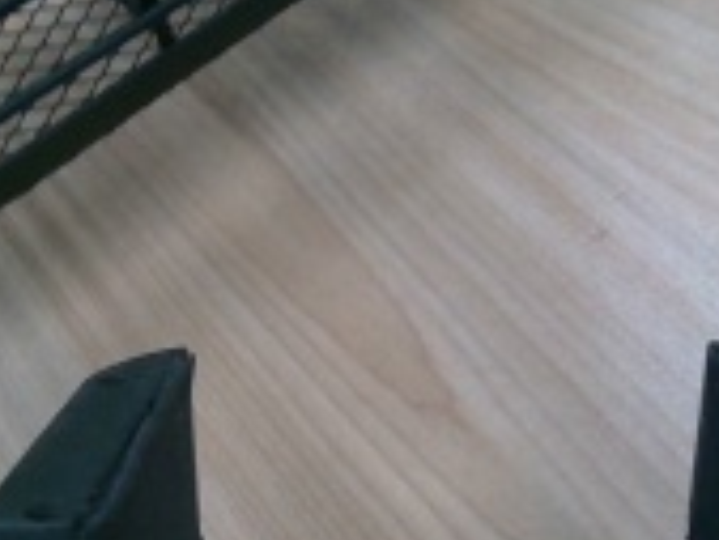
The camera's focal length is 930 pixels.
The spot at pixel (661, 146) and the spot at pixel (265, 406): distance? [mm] 78 millimetres or so.
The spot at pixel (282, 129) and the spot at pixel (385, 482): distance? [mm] 72 millimetres or so.
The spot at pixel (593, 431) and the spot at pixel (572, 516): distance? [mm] 13 millimetres or so.
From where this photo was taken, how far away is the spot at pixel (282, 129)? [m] Looks like 0.173 metres.
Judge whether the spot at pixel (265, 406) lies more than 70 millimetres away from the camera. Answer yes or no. yes
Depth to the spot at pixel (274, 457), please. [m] Looks like 0.136 metres.
